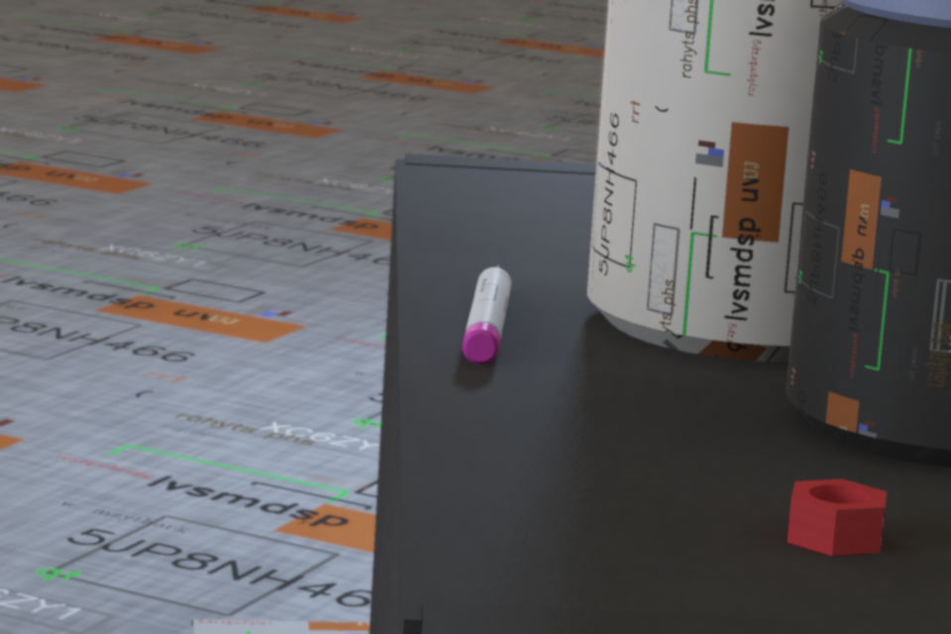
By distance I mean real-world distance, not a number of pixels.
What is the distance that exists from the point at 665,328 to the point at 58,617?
53.6cm

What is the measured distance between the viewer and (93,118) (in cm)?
233.0

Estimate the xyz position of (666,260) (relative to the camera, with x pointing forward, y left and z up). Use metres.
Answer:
(0.723, -0.049, 0.015)

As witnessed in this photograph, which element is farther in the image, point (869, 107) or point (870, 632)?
point (869, 107)

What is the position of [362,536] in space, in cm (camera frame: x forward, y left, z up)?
(132.5, 5.4, -10.4)

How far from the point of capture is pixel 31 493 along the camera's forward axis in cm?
135.6

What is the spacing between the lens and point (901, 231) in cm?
63.0

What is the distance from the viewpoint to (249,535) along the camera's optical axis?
1.32 meters

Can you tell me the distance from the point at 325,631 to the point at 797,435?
50.3 cm

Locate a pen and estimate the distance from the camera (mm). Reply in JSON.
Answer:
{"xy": [486, 316], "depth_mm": 718}

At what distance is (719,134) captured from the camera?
709mm

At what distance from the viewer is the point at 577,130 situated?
7.926 feet

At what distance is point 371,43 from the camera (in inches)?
111.31

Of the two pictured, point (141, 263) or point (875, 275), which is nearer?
point (875, 275)

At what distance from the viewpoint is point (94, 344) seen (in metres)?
1.63

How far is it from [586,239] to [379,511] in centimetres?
11.6

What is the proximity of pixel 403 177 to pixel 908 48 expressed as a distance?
1.098 feet

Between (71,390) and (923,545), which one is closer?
(923,545)
